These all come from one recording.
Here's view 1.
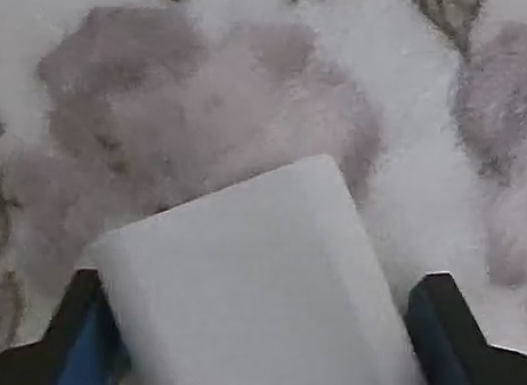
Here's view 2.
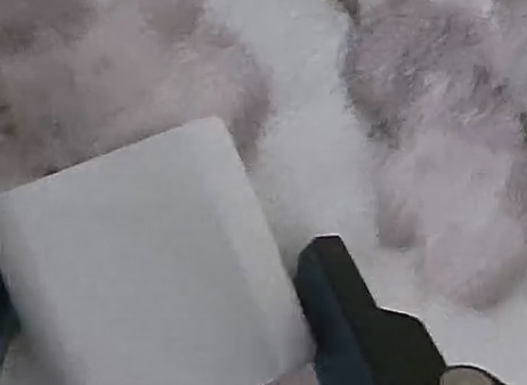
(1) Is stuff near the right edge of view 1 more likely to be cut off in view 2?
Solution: No.
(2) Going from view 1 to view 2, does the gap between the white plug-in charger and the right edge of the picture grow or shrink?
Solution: Grow.
